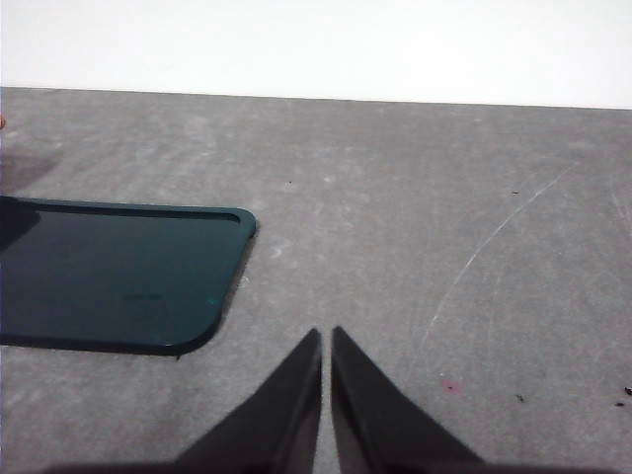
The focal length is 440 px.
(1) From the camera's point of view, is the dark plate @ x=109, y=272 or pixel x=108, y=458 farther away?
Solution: The dark plate @ x=109, y=272
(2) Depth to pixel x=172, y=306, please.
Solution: 29.4 cm
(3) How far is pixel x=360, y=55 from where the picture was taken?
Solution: 65.9 cm
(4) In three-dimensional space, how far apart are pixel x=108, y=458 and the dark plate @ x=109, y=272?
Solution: 14.9 cm
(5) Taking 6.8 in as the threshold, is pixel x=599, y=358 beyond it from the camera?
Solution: Yes
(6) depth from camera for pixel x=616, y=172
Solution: 48.0 cm
